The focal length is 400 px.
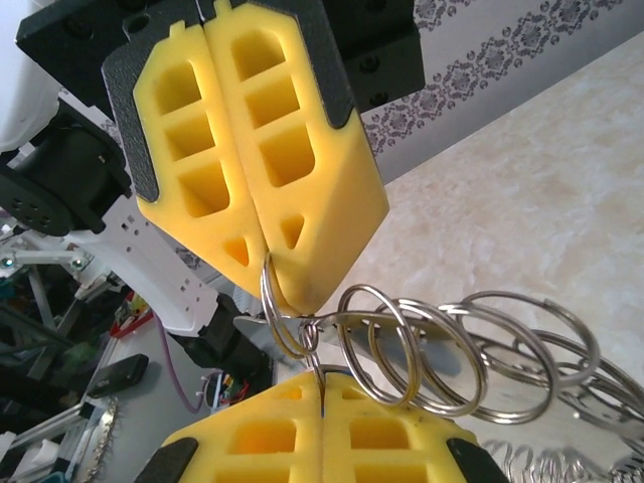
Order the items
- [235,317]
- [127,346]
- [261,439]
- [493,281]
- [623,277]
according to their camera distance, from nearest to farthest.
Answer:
[261,439] → [623,277] → [493,281] → [235,317] → [127,346]

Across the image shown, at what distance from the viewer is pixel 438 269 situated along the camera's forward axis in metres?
0.514

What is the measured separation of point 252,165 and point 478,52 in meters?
0.683

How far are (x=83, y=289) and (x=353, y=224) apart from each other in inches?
60.05

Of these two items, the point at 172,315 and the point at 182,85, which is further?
the point at 172,315

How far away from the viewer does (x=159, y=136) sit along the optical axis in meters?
0.086

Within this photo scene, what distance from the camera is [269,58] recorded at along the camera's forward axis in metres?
0.089

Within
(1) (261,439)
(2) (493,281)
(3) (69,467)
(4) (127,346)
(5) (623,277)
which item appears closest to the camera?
(1) (261,439)

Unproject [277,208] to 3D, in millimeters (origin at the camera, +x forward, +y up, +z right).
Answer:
(79, 7, -9)

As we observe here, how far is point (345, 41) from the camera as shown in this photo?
4.81 inches

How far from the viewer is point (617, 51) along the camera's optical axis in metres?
0.580

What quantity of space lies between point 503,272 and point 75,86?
0.446 metres

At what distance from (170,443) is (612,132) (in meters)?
0.599

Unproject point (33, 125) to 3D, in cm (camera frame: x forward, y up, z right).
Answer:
(28.6, 8.8, -21.1)

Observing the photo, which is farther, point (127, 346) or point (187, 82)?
point (127, 346)

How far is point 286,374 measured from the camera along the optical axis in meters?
0.554

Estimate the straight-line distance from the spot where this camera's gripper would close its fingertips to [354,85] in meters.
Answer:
0.098

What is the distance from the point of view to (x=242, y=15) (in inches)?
3.37

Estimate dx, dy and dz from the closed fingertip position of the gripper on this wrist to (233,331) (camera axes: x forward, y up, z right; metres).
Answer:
(0.458, -0.084, -0.124)

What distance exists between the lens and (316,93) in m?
0.080

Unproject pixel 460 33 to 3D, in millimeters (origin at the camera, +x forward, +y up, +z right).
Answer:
(617, 334, 217)

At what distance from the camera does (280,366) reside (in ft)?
1.885

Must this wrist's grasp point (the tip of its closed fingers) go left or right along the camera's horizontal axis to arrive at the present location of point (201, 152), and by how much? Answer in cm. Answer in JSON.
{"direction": "left", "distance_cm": 2.6}

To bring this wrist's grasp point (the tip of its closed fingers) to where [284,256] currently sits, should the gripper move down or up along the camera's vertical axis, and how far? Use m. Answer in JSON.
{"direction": "up", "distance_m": 0.033}

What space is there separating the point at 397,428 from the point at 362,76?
0.106 m

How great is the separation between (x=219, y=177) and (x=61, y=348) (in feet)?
12.863
